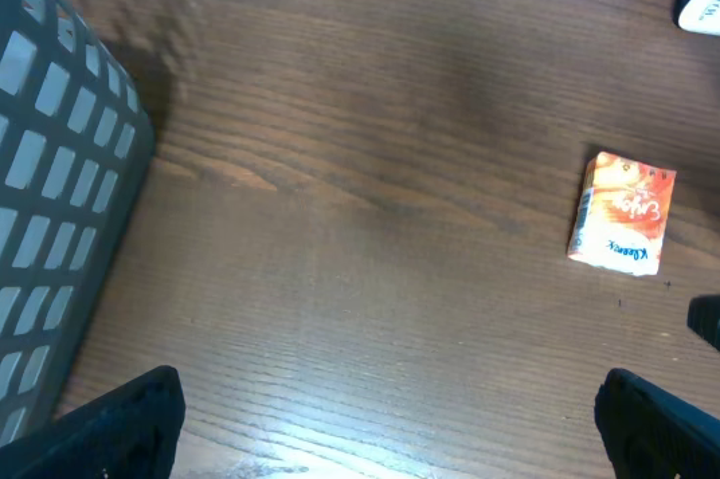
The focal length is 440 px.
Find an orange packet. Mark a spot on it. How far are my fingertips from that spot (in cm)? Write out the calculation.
Where the fingertips would meet: pixel (383, 393), depth ≈ 9.5 cm
Orange packet: pixel (618, 232), depth ≈ 29.3 cm
Forward = object depth − fingertip depth = 29.3 − 9.5 = 19.8 cm
Right of the fingertips ≈ 15.6 cm
Down from the fingertips ≈ -3.8 cm
Total distance = √(forward² + right² + down²) = √(19.8² + 15.6² + (-3.8)²) = 25.5 cm
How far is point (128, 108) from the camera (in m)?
0.268
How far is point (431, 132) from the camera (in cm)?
33.2
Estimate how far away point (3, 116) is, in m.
0.178
